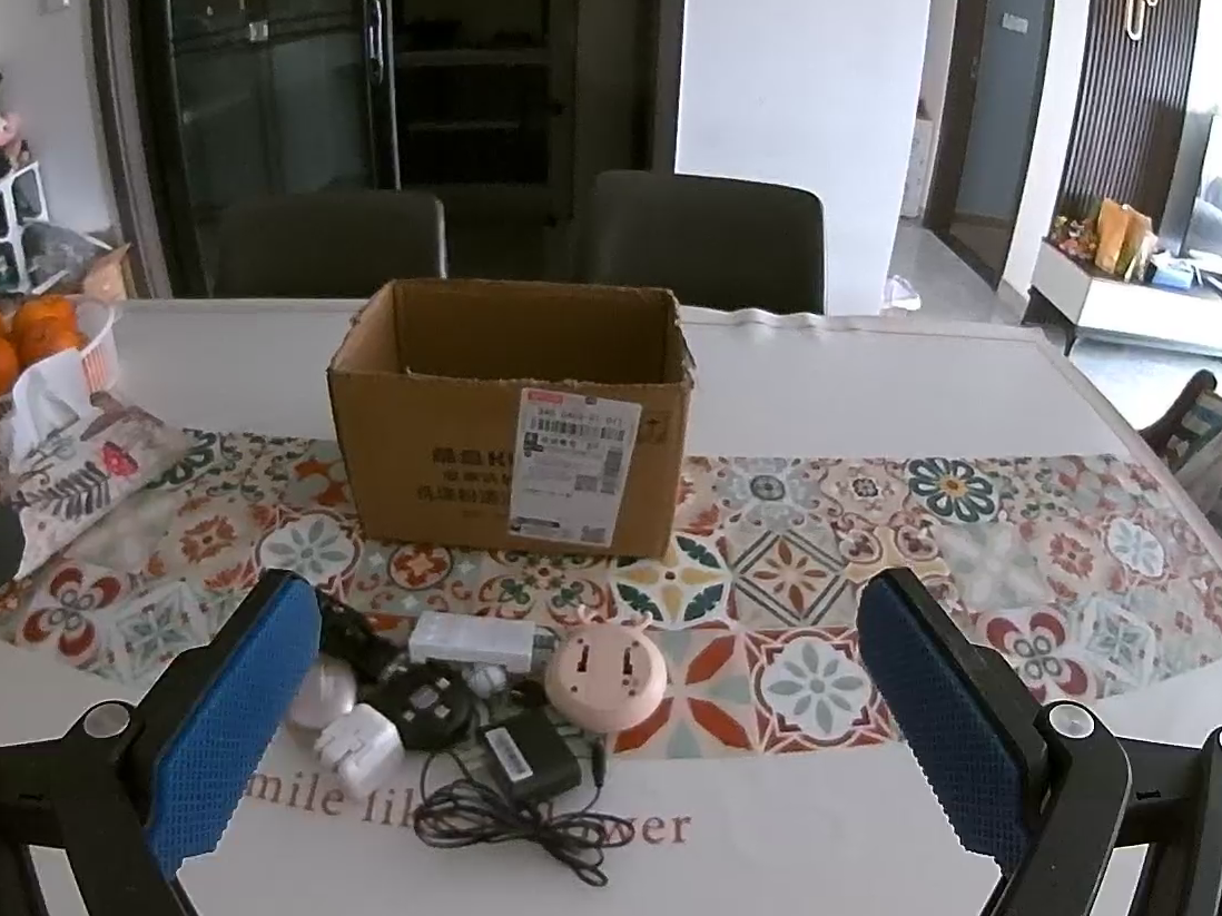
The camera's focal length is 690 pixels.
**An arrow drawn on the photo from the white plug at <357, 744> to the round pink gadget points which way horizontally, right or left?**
right

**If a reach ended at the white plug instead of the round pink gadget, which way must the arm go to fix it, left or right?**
right

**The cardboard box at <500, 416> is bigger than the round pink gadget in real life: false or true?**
true

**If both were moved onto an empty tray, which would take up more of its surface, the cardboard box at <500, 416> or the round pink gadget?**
the cardboard box

